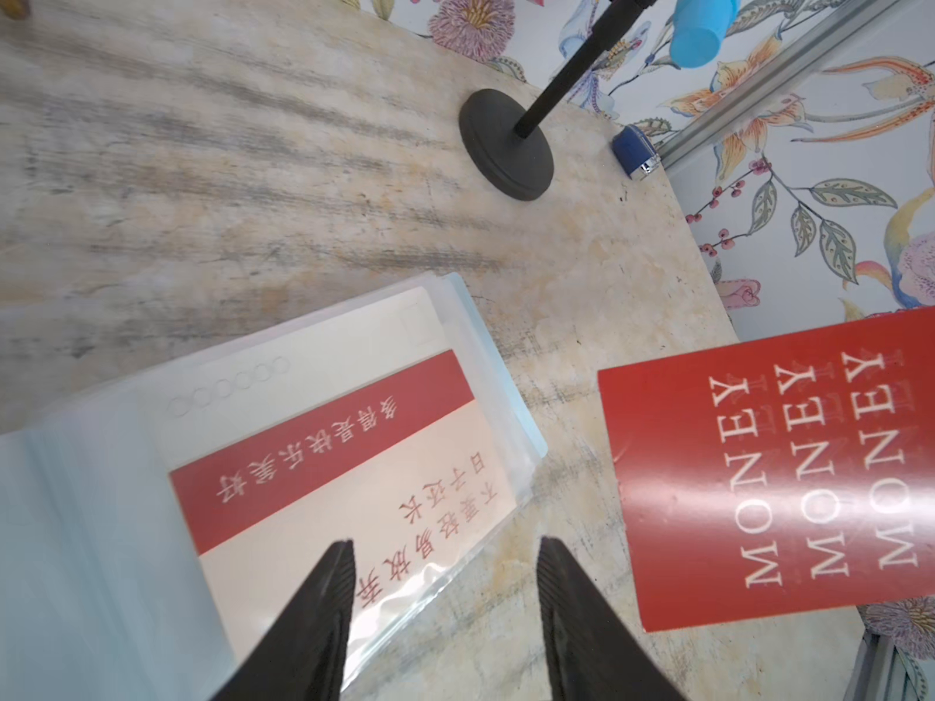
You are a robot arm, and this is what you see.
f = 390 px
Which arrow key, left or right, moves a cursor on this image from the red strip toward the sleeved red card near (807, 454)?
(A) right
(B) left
(A)
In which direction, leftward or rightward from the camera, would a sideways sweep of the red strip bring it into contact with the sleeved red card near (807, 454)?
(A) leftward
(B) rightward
(B)
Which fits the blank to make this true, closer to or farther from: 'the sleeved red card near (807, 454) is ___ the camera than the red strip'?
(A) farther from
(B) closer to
(B)
